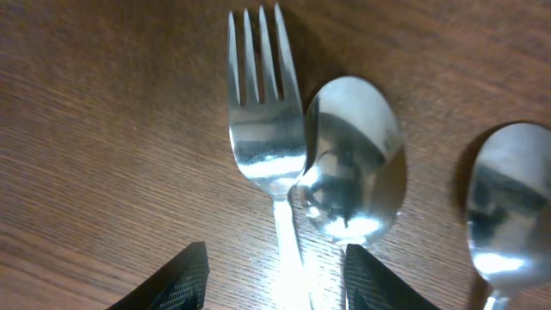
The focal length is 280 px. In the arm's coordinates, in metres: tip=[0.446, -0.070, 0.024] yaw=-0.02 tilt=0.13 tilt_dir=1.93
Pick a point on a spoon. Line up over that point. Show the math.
Spoon: pixel (353, 164)
Where the gripper would land: (276, 210)
Offset right in the picture ~ 0.029 m
Offset up in the picture ~ 0.026 m
Picture right, in the arm's axes = (cos(yaw), sin(yaw)) = (cos(-0.02), sin(-0.02)) = (1.000, -0.020)
Picture up, in the arm's axes = (-sin(yaw), cos(yaw)) = (0.020, 1.000)
Move = offset right * picture right + offset up * picture up = 0.029 * (1.000, -0.020) + 0.026 * (0.020, 1.000) = (0.030, 0.025) m
New position = tip + move = (0.446, -0.070) + (0.030, 0.025) = (0.476, -0.045) m
Distance to move = sqrt(0.030**2 + 0.025**2) = 0.039 m
Already lined up (within 0.02 m)? 0.039 >= 0.02, so no
